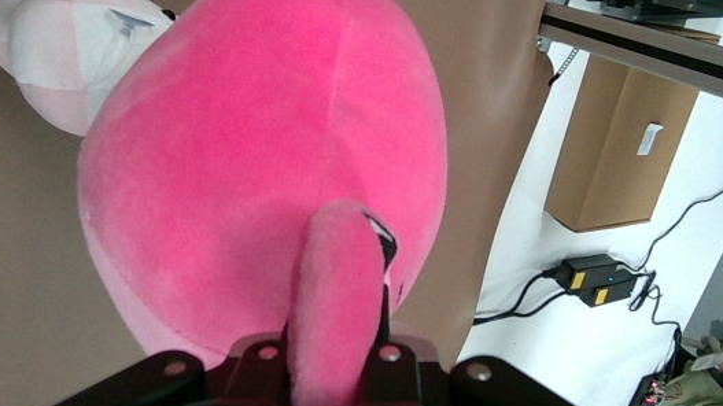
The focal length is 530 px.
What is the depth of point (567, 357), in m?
1.002
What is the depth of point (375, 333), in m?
0.115
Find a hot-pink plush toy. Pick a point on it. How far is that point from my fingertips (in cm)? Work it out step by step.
Where the fingertips would meet: at (344, 337), depth ≈ 16.4 cm
Hot-pink plush toy: at (273, 133), depth ≈ 15.2 cm
Ahead = object depth - fingertip depth = 15.2 - 16.4 = -1.2 cm
Right of the fingertips ≈ -1.9 cm
Down from the fingertips ≈ -6.3 cm
Distance = √(ahead² + right² + down²) = √((-1.2)² + (-1.9)² + (-6.3)²) = 6.7 cm
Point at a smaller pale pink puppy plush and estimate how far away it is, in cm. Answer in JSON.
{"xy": [66, 30], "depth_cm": 29.2}
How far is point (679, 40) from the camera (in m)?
0.481
